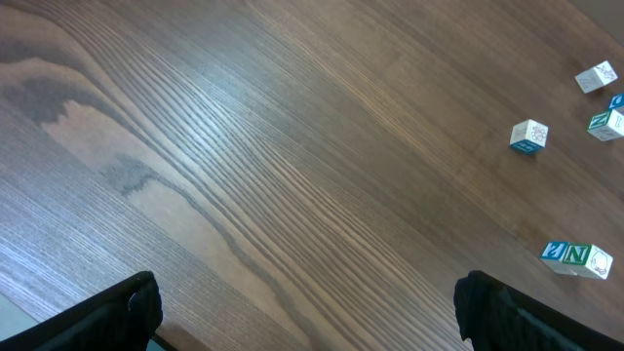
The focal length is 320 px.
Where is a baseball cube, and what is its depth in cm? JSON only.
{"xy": [529, 133], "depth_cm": 41.6}
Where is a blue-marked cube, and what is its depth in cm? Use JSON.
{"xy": [553, 253], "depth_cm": 40.5}
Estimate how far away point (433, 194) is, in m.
0.41
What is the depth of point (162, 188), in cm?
35.8
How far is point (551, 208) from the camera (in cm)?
43.5
